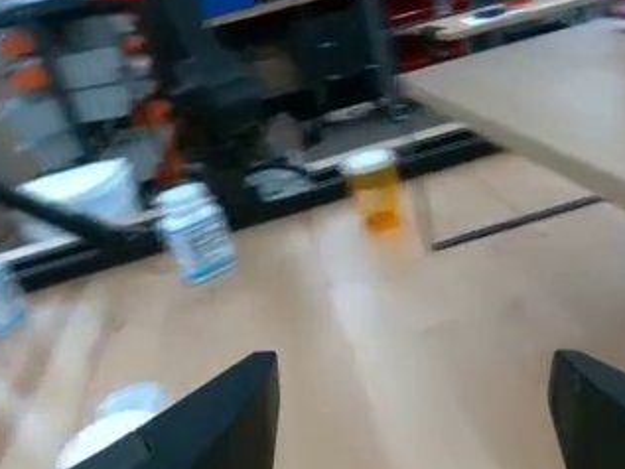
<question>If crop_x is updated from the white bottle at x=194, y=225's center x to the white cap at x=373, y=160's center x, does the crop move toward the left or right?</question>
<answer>Right</answer>
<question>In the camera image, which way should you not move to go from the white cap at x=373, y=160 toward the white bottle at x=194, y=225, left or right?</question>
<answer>Right</answer>
